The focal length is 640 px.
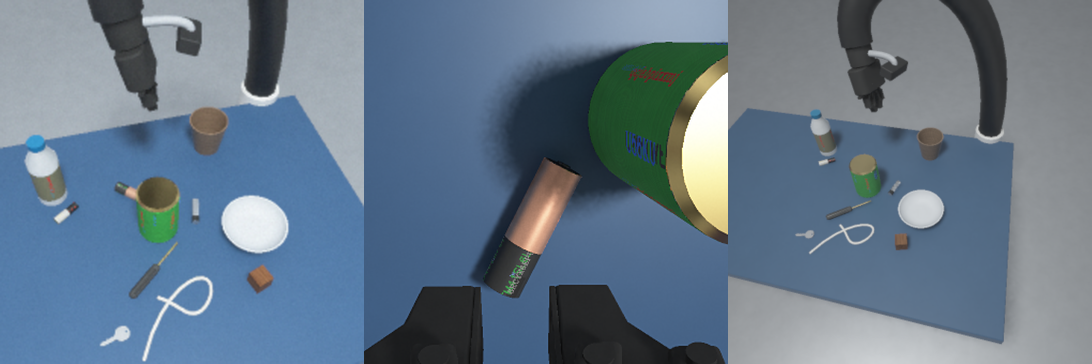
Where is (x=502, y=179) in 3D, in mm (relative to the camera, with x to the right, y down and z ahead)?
(-22, -1, 325)

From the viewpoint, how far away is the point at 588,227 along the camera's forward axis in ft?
1.12

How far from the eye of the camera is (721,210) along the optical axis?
0.23 m

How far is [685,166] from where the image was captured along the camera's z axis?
224 mm

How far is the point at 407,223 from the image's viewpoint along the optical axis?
32.0cm

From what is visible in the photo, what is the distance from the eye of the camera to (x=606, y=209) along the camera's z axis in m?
0.34

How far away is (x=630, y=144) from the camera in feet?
0.86

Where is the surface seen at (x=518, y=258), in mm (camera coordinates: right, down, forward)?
(-13, 38, 314)

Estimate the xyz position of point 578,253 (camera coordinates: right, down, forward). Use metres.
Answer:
(0.017, 0.038, 0.342)

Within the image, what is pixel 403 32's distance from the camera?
30.0 cm

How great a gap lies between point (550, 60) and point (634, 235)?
4.08 inches

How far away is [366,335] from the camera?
328mm

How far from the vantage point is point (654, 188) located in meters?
0.25
